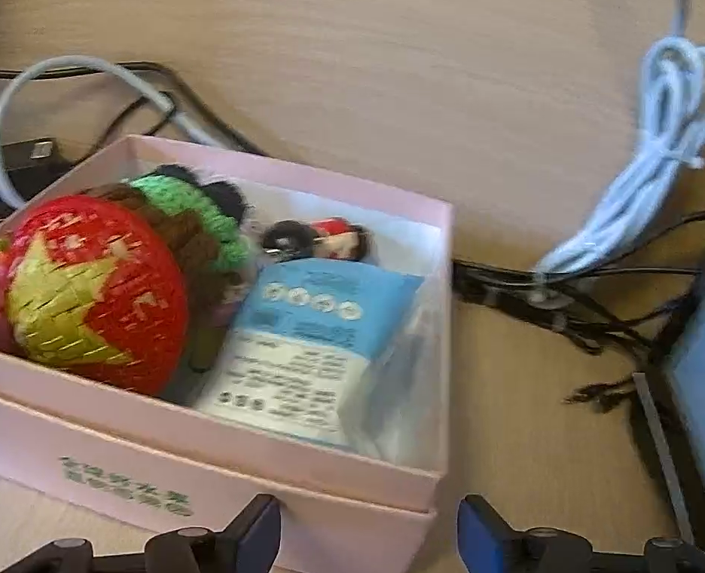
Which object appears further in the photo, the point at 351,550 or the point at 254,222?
the point at 254,222

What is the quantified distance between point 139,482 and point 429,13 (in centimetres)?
27.9

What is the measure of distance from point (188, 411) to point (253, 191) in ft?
0.57

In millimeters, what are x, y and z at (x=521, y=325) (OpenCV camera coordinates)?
(108, 23, 349)

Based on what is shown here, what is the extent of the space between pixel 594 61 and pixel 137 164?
28.4 centimetres

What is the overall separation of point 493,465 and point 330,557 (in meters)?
0.10

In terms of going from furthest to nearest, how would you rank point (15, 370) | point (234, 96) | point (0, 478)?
point (234, 96) > point (0, 478) > point (15, 370)

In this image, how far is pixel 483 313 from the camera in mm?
352

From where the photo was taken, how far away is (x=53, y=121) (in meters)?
0.36

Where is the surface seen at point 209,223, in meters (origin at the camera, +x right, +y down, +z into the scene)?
(-0.054, -0.025, 0.209)

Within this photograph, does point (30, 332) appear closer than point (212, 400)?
Yes

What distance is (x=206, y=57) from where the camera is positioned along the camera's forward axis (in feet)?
1.07

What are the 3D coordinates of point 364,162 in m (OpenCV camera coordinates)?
(0.007, -0.078, 0.347)

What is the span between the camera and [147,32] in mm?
322

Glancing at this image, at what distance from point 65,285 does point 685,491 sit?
267 mm

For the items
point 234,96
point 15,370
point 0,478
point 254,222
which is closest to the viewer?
point 15,370

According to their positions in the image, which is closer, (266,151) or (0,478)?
(0,478)

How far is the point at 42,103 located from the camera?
0.35 metres

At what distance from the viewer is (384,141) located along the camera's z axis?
1.109 feet

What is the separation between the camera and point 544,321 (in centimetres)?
35.1

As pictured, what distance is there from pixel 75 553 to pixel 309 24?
0.31 metres

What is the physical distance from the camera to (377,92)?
0.32 meters

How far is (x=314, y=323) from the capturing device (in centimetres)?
21.8
